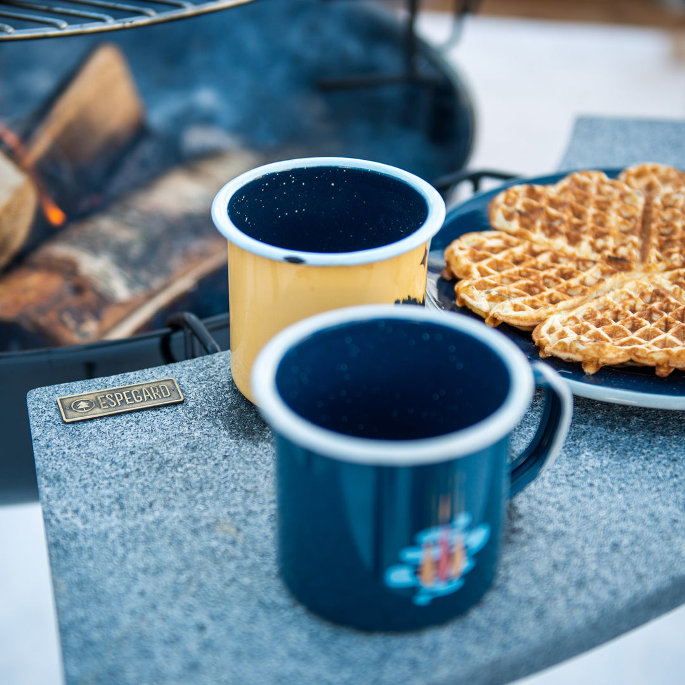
Estimate the distance from the camera to the brass nameplate. I need it in meters. Tell me briefly. -> I'd estimate 0.479 metres.
Give me the range from the camera to the yellow enamel mug @ (320, 243). I need it in meters. Tell me briefly. -> 0.469 metres, roughly.
How far away from the viewer does the waffle @ (522, 279) sit, in meters? Tell me briefly. -> That's 0.518 metres.
